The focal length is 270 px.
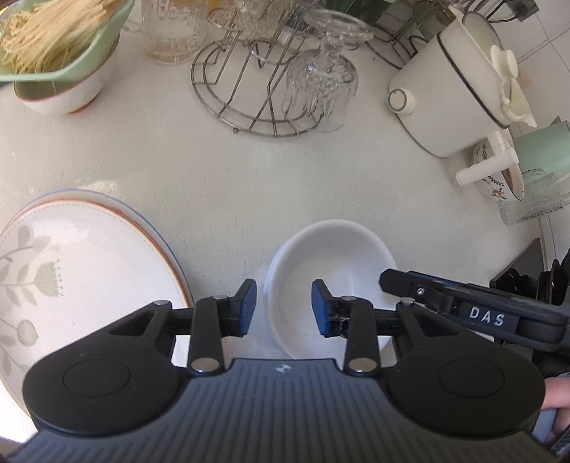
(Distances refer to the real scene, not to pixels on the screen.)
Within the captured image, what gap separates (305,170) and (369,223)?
3.67 inches

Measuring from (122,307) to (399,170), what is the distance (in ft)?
1.139

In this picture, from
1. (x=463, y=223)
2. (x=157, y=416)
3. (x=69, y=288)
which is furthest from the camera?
(x=463, y=223)

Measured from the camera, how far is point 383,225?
0.968ft

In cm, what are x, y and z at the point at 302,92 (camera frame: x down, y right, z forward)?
(-11.6, 1.5, 21.6)

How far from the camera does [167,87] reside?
0.781ft

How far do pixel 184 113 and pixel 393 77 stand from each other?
327 millimetres

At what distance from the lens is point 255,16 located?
0.212 m

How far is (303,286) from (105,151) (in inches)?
8.58

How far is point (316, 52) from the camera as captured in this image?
0.196 metres

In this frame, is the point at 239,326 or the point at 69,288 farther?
the point at 69,288

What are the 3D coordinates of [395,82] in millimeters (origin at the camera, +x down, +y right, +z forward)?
(-216, 169, 342)

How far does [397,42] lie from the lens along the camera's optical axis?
437 mm

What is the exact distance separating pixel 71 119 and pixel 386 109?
16.09 inches

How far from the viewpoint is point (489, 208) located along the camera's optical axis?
0.417 m

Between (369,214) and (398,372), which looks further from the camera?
(369,214)

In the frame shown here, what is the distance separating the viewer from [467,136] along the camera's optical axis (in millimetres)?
299

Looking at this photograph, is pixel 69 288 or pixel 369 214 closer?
pixel 69 288

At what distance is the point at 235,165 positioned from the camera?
24.7 centimetres

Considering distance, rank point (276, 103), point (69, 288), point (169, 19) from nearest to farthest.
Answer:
point (69, 288)
point (169, 19)
point (276, 103)

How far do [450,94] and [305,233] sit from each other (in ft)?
0.896

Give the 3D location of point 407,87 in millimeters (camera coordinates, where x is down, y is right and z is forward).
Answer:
(-195, 174, 317)

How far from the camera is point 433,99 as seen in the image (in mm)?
287
